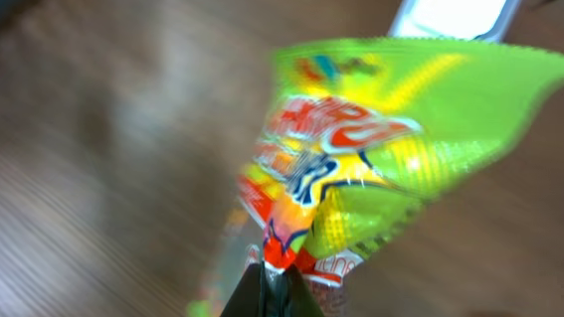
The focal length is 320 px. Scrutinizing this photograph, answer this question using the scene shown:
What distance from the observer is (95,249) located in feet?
1.003

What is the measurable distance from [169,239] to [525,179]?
380 mm

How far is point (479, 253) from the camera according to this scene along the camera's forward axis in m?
0.327

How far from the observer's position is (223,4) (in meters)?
0.392

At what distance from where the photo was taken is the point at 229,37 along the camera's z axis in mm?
380

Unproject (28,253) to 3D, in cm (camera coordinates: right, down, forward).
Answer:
(-24.5, 9.2, 30.1)

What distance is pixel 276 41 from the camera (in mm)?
382

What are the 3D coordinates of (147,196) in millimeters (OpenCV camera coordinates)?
(-136, 38, 323)

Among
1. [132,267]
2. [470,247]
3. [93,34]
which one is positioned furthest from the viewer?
[93,34]

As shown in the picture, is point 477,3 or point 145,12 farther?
point 145,12

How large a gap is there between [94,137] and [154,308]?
0.186 m

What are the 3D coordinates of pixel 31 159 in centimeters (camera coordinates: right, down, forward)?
(-26.2, 0.1, 32.6)

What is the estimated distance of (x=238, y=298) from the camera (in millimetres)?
69

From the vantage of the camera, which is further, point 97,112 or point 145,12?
point 145,12

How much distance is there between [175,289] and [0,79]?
0.305 m

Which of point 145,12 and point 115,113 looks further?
point 145,12

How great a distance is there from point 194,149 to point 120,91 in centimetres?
10.9

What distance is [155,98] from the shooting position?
0.353m

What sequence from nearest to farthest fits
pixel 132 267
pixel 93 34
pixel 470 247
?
pixel 132 267, pixel 470 247, pixel 93 34

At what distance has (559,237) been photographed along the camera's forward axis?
33.7 centimetres

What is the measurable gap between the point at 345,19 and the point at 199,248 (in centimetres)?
31.5

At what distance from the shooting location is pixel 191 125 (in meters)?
0.347

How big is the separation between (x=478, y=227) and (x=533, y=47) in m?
0.242
